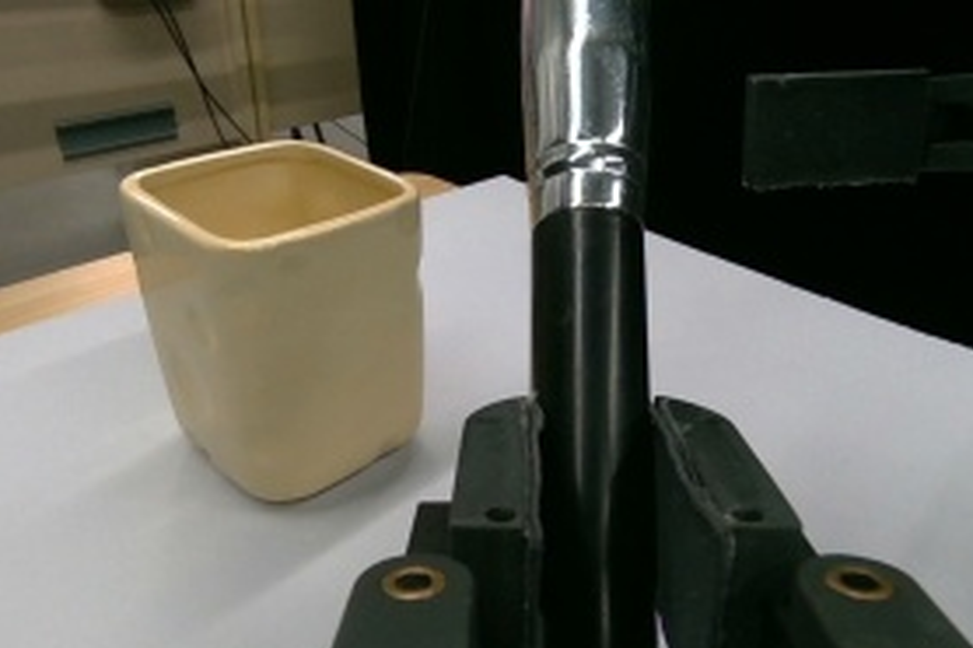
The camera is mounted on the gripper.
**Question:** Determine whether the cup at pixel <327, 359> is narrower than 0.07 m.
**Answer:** no

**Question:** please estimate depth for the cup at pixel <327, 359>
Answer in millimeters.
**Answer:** That's 260 mm.

